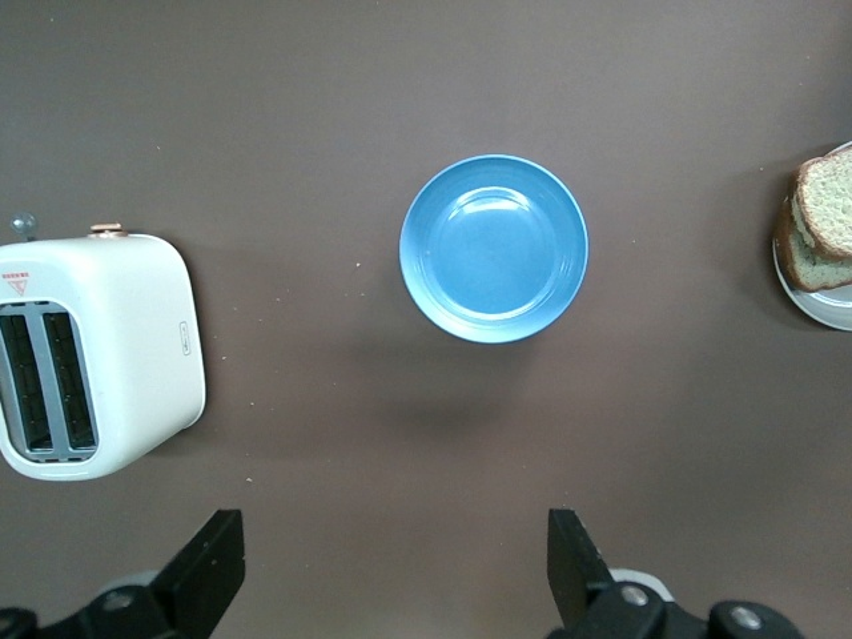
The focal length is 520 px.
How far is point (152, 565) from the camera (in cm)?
67.7
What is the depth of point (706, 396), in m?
0.583
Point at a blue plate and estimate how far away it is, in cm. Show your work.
Pixel: (495, 238)
Opposite edges: (400, 249), (587, 249)
Apparent size = 587 - 400 = 187 px
Real size ≈ 19.8 cm
Depth = focal length · real size / apparent size = 520 · 19.8 / 187 = 55.1 cm
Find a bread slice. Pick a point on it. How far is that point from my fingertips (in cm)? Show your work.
Where the fingertips would meet: at (398, 520), depth ≈ 16.4 cm
Bread slice: at (820, 203), depth ≈ 47.7 cm
Forward = object depth - fingertip depth = 47.7 - 16.4 = 31.3 cm
Right of the fingertips ≈ 37.4 cm
Down from the fingertips ≈ -17.6 cm
Distance = √(forward² + right² + down²) = √(31.3² + 37.4² + (-17.6)²) = 51.8 cm
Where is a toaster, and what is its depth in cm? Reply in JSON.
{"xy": [101, 366], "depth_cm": 45.1}
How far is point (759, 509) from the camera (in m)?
0.603
